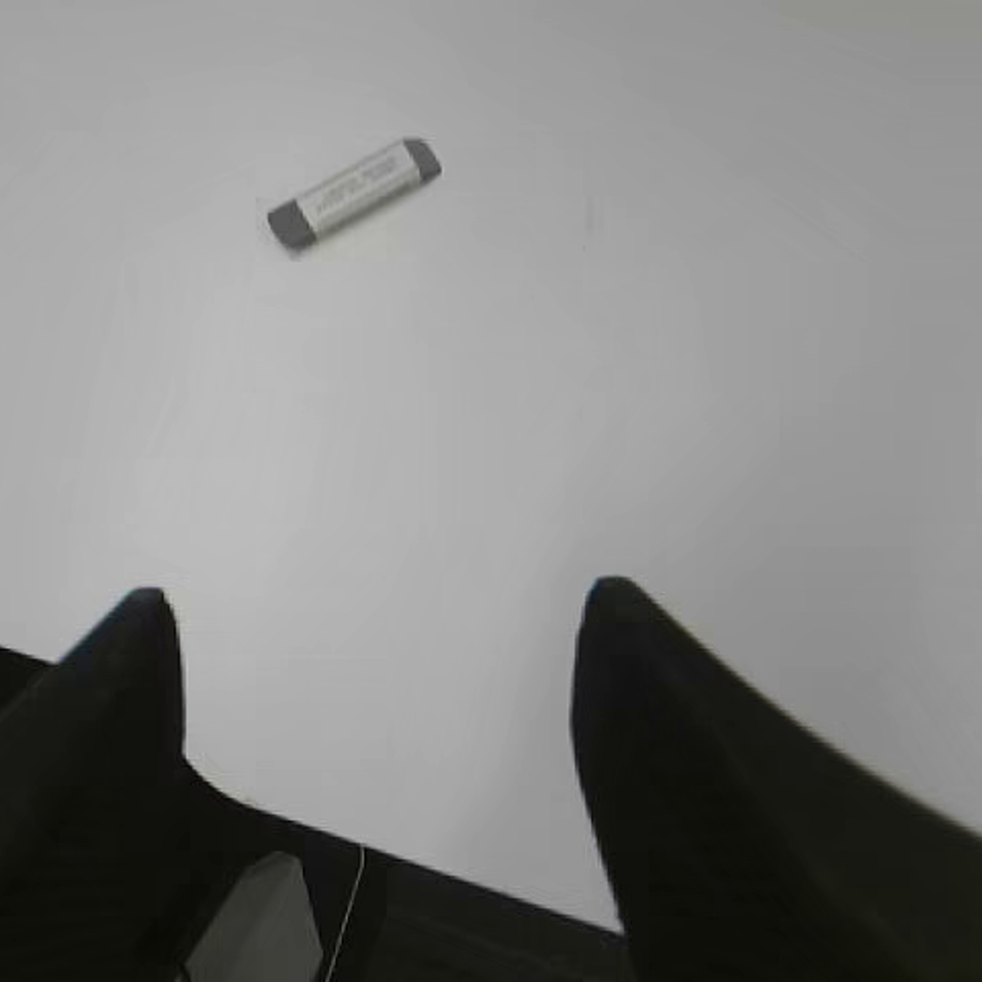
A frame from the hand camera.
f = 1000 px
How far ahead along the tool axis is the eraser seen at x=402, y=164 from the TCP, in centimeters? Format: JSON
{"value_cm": 26.4}
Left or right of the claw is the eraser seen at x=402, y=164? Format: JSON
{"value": "right"}
